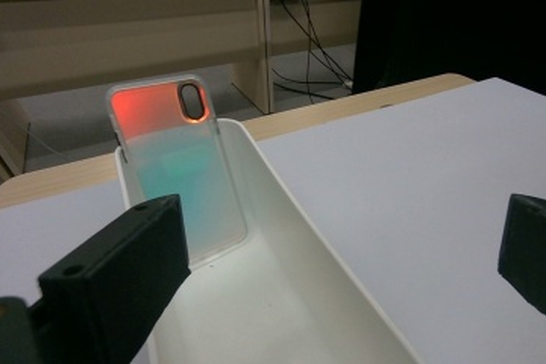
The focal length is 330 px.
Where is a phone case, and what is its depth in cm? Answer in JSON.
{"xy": [178, 166], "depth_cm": 26.9}
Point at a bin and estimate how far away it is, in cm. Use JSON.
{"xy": [314, 251], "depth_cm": 19.2}
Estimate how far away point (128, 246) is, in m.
0.066
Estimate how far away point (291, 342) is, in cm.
22.8
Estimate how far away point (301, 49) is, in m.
1.733
